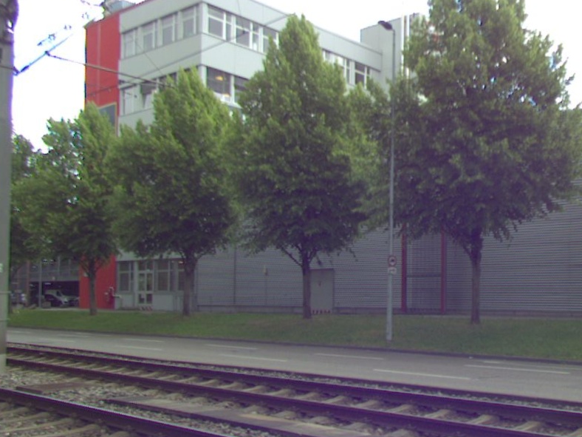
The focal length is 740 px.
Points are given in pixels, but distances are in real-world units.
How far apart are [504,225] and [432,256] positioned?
12.3 metres

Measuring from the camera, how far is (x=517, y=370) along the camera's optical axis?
675 inches

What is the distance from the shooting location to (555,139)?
25.2m

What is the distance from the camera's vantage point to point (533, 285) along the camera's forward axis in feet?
106

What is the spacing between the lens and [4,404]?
10.8m

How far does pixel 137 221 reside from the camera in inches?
1571

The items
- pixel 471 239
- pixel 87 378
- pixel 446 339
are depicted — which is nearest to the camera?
pixel 87 378

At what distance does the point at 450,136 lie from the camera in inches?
988

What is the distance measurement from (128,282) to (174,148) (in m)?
22.3

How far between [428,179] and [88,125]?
27.8m

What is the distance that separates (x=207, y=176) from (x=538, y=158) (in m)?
18.2

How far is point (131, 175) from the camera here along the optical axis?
1557 inches

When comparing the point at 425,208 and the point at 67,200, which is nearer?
the point at 425,208

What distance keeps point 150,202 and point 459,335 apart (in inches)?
728

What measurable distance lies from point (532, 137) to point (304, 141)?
11.7m

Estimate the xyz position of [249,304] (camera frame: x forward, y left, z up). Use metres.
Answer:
(44.60, 2.35, -4.95)

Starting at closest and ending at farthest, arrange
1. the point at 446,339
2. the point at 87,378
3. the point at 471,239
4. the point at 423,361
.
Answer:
the point at 87,378
the point at 423,361
the point at 446,339
the point at 471,239

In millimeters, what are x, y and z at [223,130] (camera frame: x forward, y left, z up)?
(40715, 3409, 4470)

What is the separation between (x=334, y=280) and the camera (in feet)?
137

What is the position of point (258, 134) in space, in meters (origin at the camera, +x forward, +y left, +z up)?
(31.64, 1.23, 3.37)

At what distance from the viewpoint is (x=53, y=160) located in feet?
153

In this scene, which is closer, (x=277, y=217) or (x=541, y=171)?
(x=541, y=171)

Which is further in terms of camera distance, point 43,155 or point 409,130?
point 43,155
